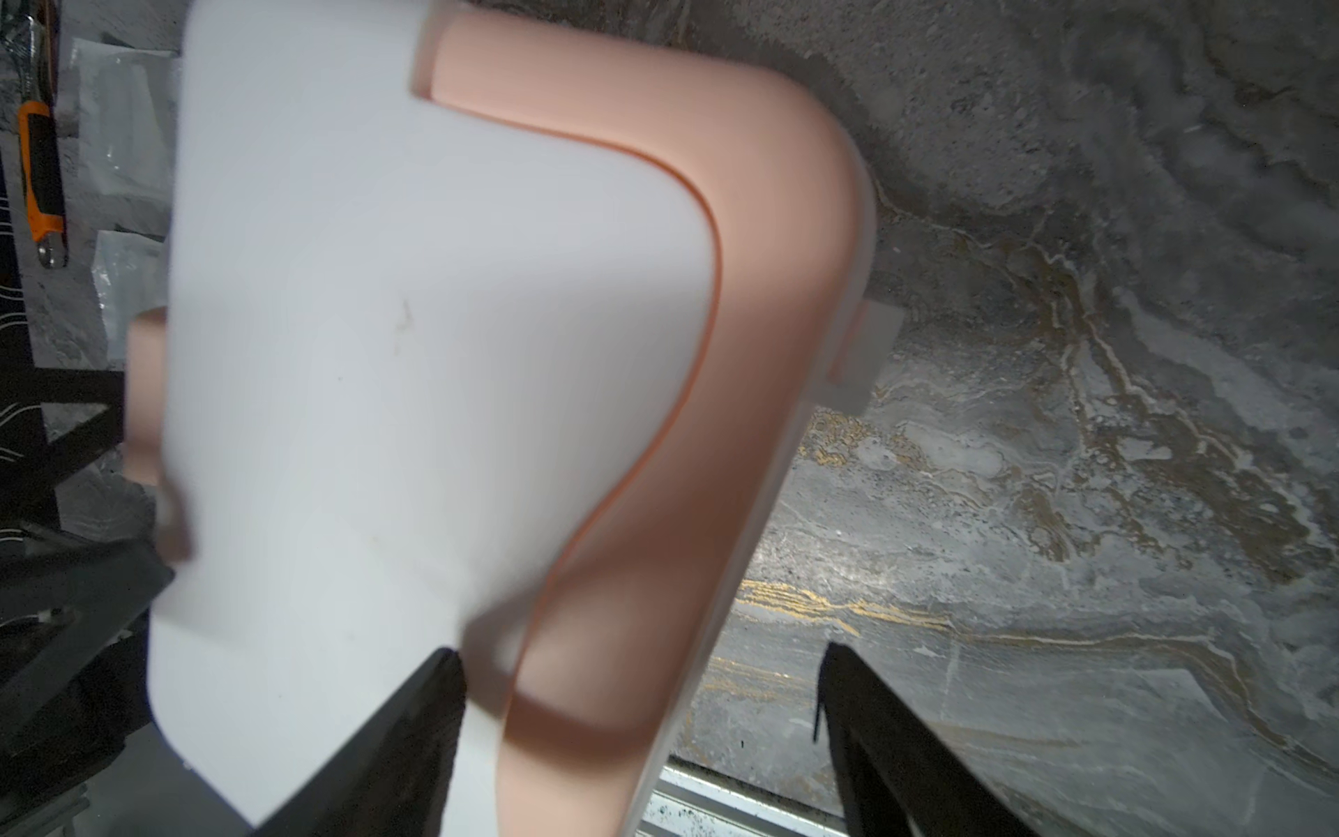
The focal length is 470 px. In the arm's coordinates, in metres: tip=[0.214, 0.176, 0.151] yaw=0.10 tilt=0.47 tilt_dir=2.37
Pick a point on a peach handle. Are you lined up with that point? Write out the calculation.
Peach handle: pixel (767, 291)
Going straight down, the gripper lands at: (742, 488)
Offset right in the image ~ 0.021 m
Offset up in the image ~ 0.069 m
Image right, in the arm's axes = (cos(yaw), sin(yaw)) = (cos(0.10), sin(0.10)) = (0.995, 0.100)
Image up, in the arm's axes = (-sin(yaw), cos(yaw)) = (-0.100, 0.995)
Move = offset right * image right + offset up * image up = 0.021 * (0.995, 0.100) + 0.069 * (-0.100, 0.995) = (0.014, 0.071) m
Goal = tip + move = (0.214, 0.176) + (0.014, 0.071) = (0.228, 0.247) m
Length of the move = sqrt(0.014**2 + 0.071**2) = 0.072 m
Lined up (within 0.02 m)? 0.072 >= 0.02, so no
